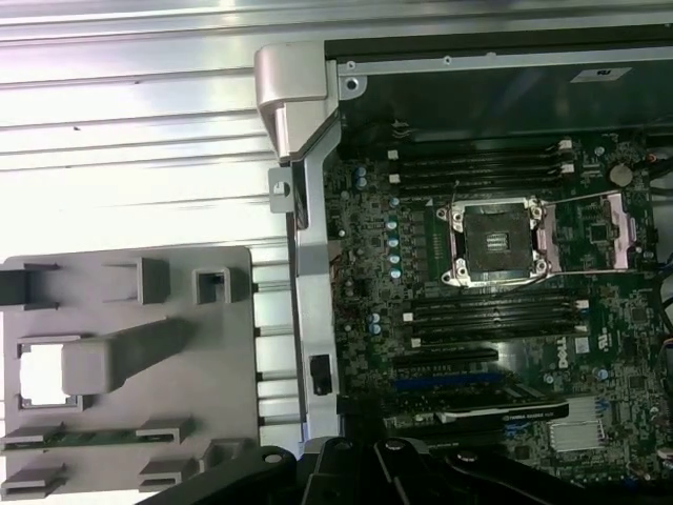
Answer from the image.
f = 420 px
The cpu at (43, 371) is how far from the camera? 35 cm
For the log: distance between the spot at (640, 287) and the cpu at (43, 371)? 52 cm
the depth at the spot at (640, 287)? 36 cm
